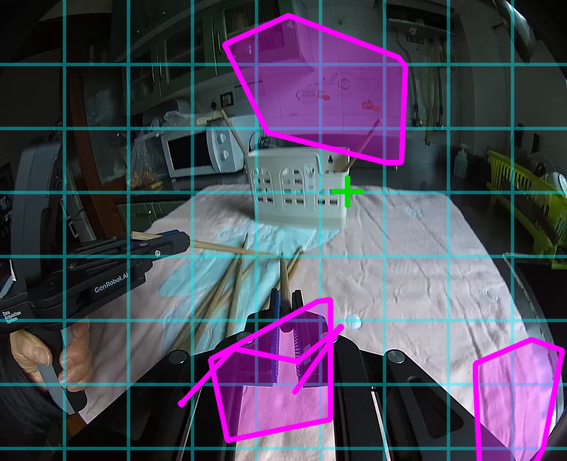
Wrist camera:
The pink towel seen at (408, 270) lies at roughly twenty-nine centimetres from the camera.
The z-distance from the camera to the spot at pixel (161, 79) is seventy-six centimetres.
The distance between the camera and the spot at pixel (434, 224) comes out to thirty-eight centimetres.
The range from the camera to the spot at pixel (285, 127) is one hundred seven centimetres.
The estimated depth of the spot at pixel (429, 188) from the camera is sixty-one centimetres.
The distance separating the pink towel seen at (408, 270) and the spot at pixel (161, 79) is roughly one hundred twenty-eight centimetres.
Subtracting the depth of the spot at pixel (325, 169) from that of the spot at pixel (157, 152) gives sixty-eight centimetres.
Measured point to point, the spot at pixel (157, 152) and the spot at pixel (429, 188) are one hundred thirty-nine centimetres apart.
